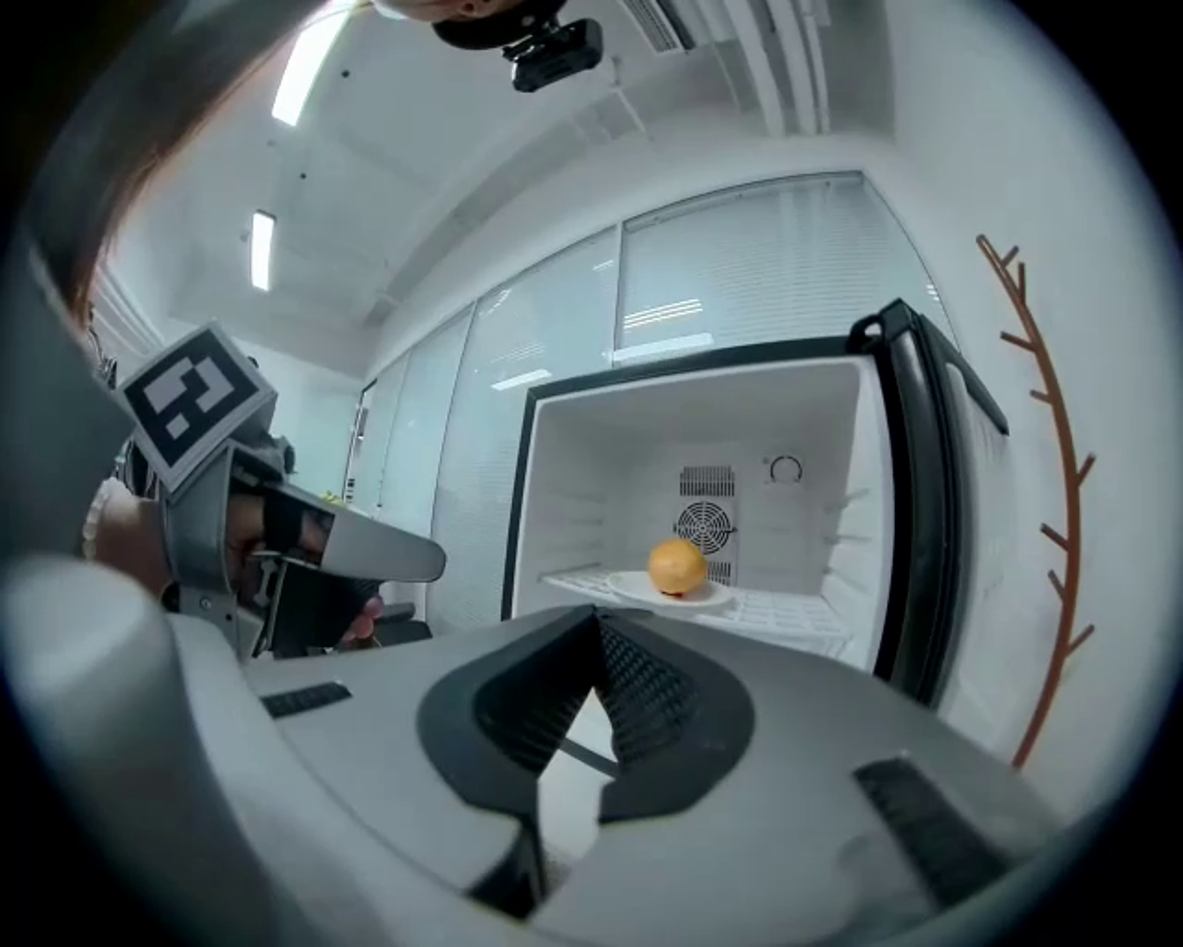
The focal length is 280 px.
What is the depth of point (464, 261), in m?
1.957
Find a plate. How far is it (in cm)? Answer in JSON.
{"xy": [634, 587], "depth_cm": 31.0}
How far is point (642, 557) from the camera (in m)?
0.458
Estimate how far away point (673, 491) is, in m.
0.447
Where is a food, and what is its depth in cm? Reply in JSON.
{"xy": [675, 561], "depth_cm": 28.6}
